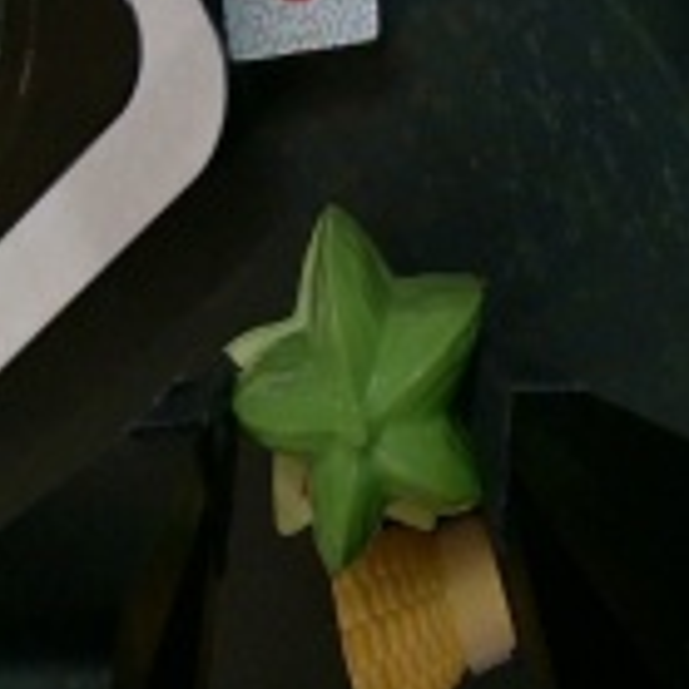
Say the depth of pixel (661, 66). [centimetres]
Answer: The camera is 19.1 cm from pixel (661, 66).
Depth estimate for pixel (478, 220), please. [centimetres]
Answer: Around 20.2 cm.
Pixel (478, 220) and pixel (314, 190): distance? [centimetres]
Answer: The distance is about 4.3 cm.
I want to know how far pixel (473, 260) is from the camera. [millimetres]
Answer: 203 mm, roughly.
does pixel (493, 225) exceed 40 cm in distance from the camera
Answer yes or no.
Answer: no
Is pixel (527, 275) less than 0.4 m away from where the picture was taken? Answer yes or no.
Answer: yes
